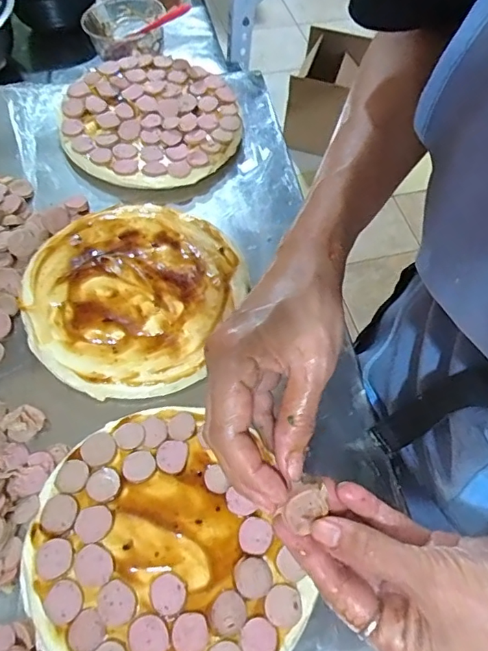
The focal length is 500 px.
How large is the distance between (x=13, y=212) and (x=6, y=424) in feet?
0.708

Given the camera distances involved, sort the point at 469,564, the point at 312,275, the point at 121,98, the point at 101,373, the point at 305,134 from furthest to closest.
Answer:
the point at 305,134 > the point at 121,98 > the point at 101,373 > the point at 312,275 > the point at 469,564

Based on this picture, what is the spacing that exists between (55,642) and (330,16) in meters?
2.429

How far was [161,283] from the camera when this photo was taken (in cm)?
46.8

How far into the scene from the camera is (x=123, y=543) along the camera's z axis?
0.348m

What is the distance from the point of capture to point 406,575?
0.744ft

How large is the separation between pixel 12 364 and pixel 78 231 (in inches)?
5.48

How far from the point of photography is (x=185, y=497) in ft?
1.208

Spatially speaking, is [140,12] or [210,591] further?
[140,12]

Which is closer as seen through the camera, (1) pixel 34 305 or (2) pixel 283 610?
(2) pixel 283 610

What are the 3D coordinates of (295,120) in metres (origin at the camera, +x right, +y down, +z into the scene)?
(0.157, -0.631, 1.550)

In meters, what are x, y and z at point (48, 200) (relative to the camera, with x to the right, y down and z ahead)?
(-0.204, -0.130, 0.525)

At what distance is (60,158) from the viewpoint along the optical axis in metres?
0.559

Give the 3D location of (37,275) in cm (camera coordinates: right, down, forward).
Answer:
(-18.8, -4.5, 45.8)

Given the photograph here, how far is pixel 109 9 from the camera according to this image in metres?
0.720

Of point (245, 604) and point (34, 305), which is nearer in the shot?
point (245, 604)

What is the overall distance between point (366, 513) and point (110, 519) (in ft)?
0.616

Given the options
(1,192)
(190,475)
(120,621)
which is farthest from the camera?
(1,192)

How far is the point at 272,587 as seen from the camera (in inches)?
13.38

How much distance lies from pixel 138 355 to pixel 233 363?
0.657 ft

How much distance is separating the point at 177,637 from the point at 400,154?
339mm

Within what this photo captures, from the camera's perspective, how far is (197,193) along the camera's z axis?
0.557m

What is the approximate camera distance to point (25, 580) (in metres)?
0.343
